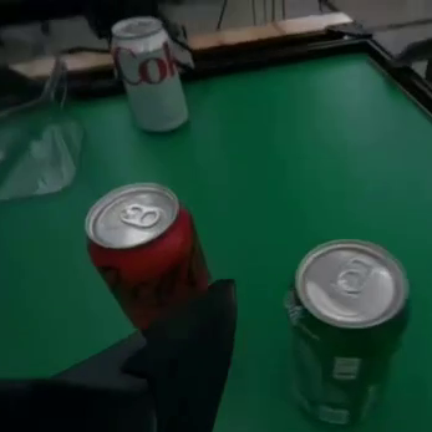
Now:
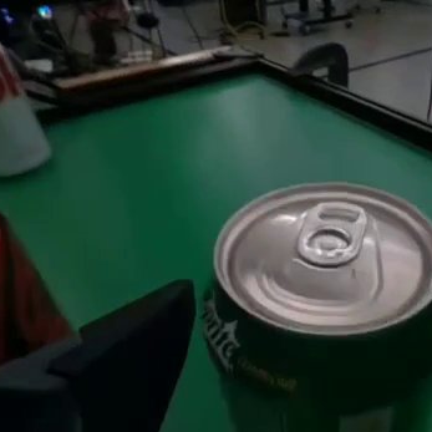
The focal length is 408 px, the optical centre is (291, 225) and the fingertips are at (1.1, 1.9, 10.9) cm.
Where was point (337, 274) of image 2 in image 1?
[350, 296]
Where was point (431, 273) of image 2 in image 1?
[396, 300]
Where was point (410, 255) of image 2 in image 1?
[388, 290]
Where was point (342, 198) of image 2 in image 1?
[366, 254]
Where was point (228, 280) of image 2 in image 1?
[300, 286]
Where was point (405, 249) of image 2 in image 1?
[387, 286]
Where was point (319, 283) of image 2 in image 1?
[341, 298]
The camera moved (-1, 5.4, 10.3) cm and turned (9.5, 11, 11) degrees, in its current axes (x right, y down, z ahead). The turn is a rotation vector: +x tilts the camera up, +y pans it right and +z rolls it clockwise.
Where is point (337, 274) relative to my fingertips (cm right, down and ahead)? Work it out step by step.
Match in image 1: (350, 296)
Lens distortion: small
Corrected for the turn = (350, 296) rotated by (-9.5, -11, -11) degrees = (292, 361)
Parallax in y = 361 − 274 = 87 px
Pixels from centre = 361 − 225 = 136 px
Depth = (focal length × move down − pixels from centre × move ahead) ÷ parallax = (408 × 5.4 − 136 × 10.3) ÷ 87 = (2203.2 − 1400.8) ÷ 87 = 802.4 ÷ 87 = 9.2 cm
Right of the camera = (x − centre x) × depth ÷ focal length = (337 − 291) × 9.2 ÷ 408 = 1.0 cm
Down from the camera = (y − centre y) × depth ÷ focal length = (274 − 225) × 9.2 ÷ 408 = 1.1 cm
From the fingertips = (right, down, depth) − fingertips = (1.0, 1.1, 9.2) − (1.1, 1.9, 10.9) = (-0.1, -0.8, -1.7) cm
Between the fingers? maybe
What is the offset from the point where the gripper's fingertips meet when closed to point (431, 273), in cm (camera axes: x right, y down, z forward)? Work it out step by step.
Match in image 1: (396, 300)
Lens distortion: small
Corrected for the turn = (396, 300) rotated by (-9.5, -11, -11) degrees = (337, 354)
Parallax in x = 337 − 431 = -94 px
Pixels from centre = 337 − 291 = 46 px
Depth = (focal length × move right − pixels from centre × move ahead) ÷ parallax = (408 × (-1) − 46 × 10.3) ÷ (-94) = (-408 − 473.8) ÷ (-94) = -881.8 ÷ (-94) = 9.4 cm
Right of the camera = (x − centre x) × depth ÷ focal length = (431 − 291) × 9.4 ÷ 408 = 3.2 cm
Down from the camera = (y − centre y) × depth ÷ focal length = (273 − 225) × 9.4 ÷ 408 = 1.1 cm
From the fingertips = (right, down, depth) − fingertips = (3.2, 1.1, 9.4) − (1.1, 1.9, 10.9) = (2.1, -0.8, -1.5) cm
Between the fingers? maybe
